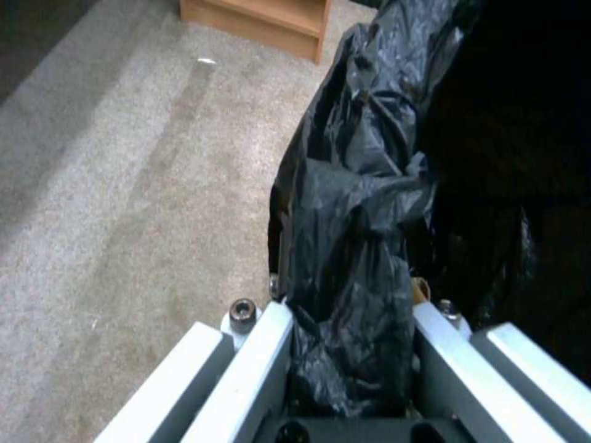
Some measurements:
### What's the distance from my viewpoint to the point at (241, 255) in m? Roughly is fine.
0.53 m

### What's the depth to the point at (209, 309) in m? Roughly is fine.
0.48 m

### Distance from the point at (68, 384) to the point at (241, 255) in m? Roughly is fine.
0.27 m

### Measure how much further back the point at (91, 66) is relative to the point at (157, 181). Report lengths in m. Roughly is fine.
0.12 m

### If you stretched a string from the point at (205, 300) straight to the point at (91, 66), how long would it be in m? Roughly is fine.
0.52 m

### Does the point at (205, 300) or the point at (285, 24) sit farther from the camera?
the point at (285, 24)

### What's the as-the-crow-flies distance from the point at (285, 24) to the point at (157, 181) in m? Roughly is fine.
0.48 m

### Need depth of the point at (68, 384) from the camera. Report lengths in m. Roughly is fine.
0.39 m

